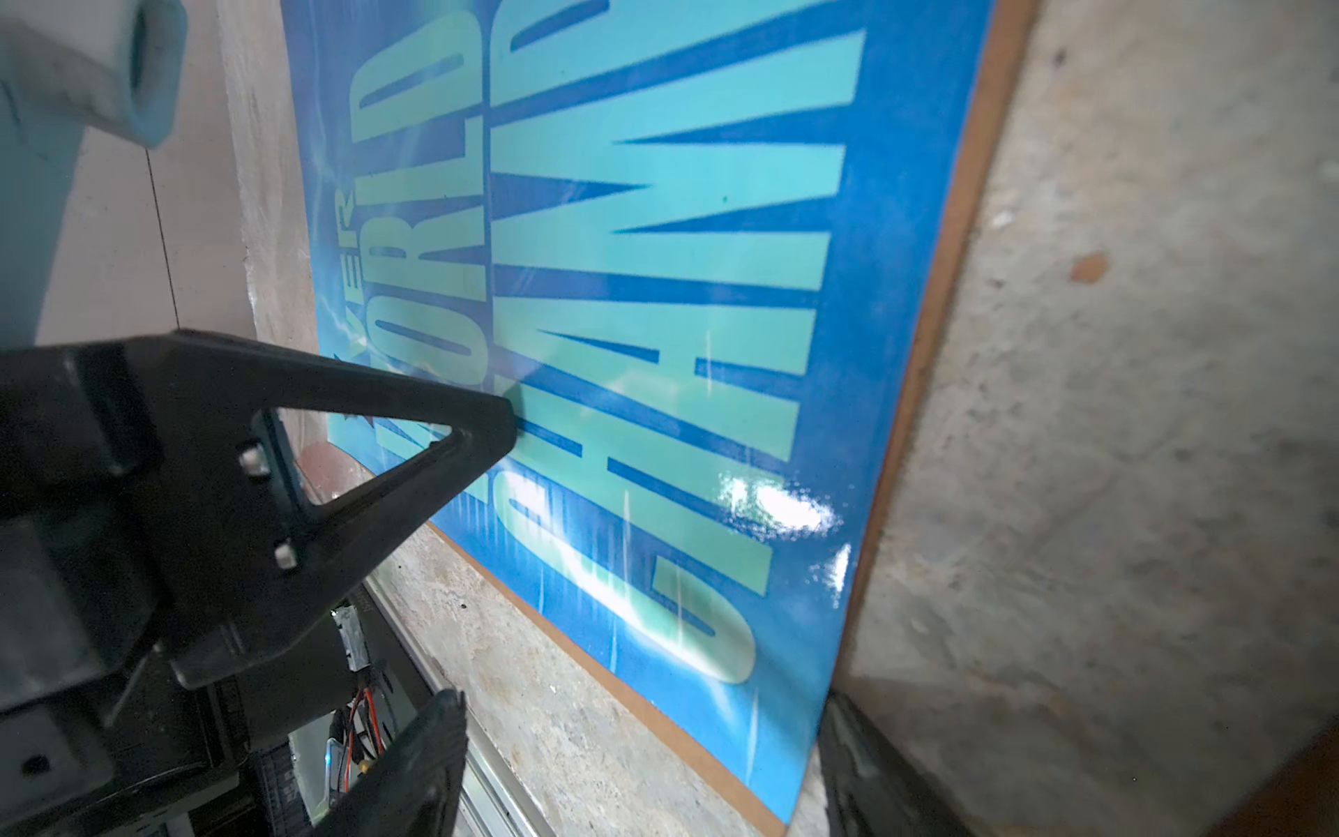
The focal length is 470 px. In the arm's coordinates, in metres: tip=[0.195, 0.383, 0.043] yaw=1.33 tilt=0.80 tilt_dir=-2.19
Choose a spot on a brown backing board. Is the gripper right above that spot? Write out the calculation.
Brown backing board: at (942, 289)
Spot straight below the gripper: (713, 660)
Error right in the image ≈ 0.039 m
Error up in the image ≈ 0.076 m
Image right, in the arm's axes = (cos(yaw), sin(yaw)) = (cos(1.33), sin(1.33)) = (0.238, 0.971)
Image up, in the arm's axes = (-sin(yaw), cos(yaw)) = (-0.971, 0.238)
Move = error right · image right + error up · image up = 0.039 · (0.238, 0.971) + 0.076 · (-0.971, 0.238) = (-0.065, 0.056) m
Goal = tip + move = (0.195, 0.383) + (-0.065, 0.056) = (0.130, 0.439) m
Distance to move = √((-0.065)² + 0.056²) = 0.086 m
Lined up (within 0.02 m)? 0.086 ≥ 0.02, so no
